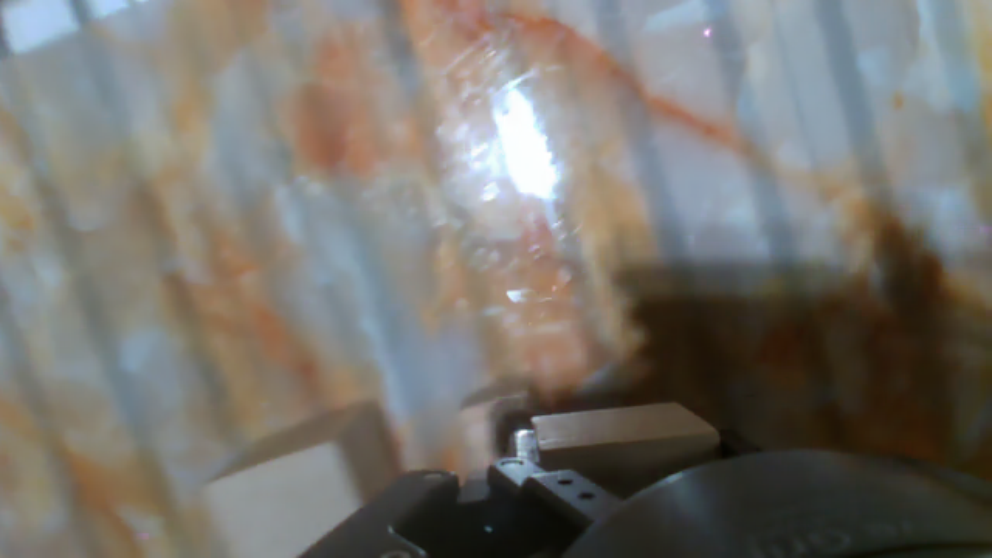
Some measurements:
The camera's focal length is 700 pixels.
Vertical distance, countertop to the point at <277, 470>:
6.1 cm
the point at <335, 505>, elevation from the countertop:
6.1 cm
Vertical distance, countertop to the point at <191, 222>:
0.0 cm
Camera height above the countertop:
31.8 cm
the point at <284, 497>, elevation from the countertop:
6.1 cm
